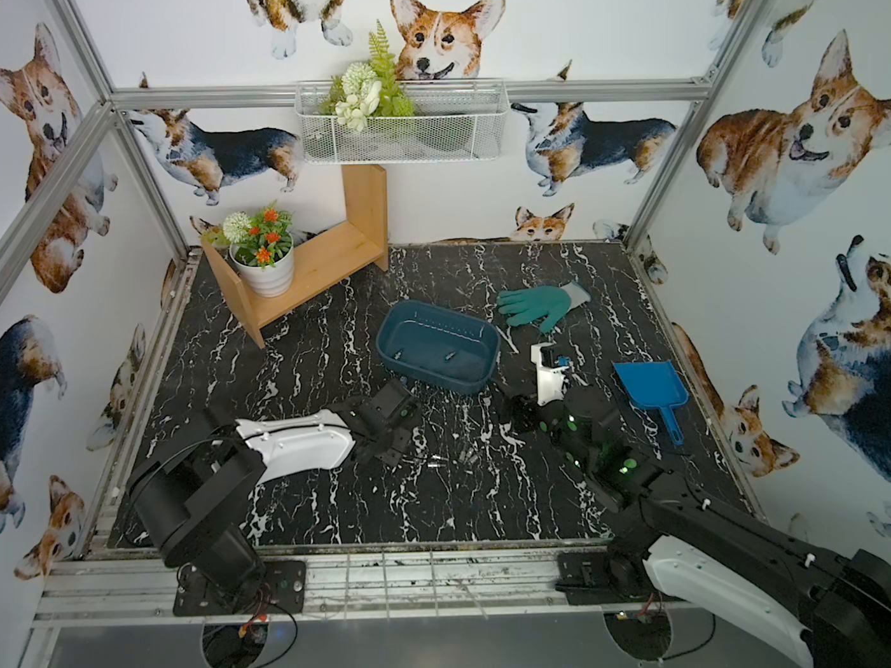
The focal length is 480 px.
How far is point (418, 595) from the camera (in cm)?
74.7
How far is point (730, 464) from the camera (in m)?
0.927
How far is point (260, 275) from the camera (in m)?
0.971
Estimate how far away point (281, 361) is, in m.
1.030
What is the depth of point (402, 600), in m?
0.744
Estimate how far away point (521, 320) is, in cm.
108.4
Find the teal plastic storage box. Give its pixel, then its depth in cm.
(442, 348), 104.9 cm
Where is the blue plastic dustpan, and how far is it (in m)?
(650, 385), 0.978 m
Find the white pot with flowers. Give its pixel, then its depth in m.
(261, 247), 0.944 m
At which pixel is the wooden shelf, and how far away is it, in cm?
(324, 261), 113.8 cm
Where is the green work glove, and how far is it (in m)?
(522, 306), 1.098 m
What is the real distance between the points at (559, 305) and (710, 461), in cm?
40.9
